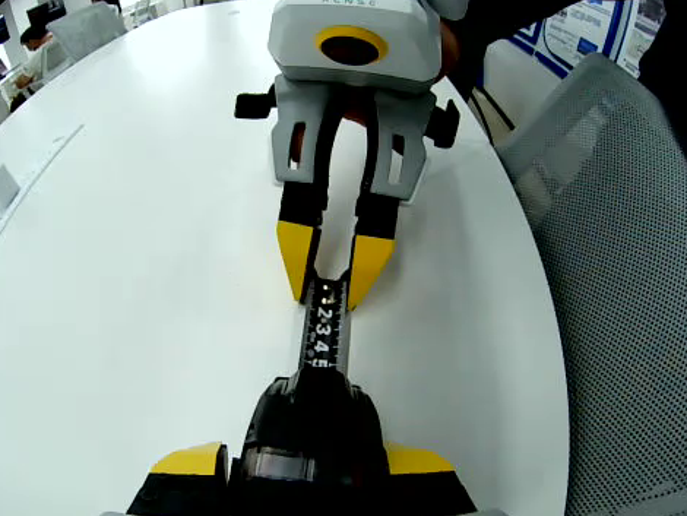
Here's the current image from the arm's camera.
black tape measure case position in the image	[307, 474]
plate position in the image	Not found
